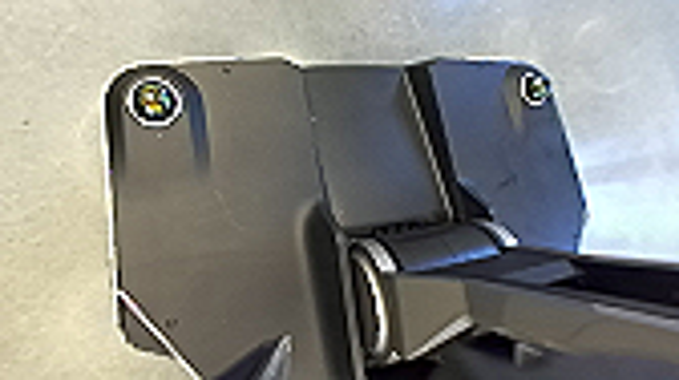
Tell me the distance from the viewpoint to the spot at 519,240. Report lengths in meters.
0.522 metres
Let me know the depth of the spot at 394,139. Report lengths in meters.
0.534 metres
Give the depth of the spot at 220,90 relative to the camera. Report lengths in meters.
0.430 metres
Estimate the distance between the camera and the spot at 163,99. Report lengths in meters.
0.398 metres
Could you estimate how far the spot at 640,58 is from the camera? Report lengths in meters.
1.159 metres
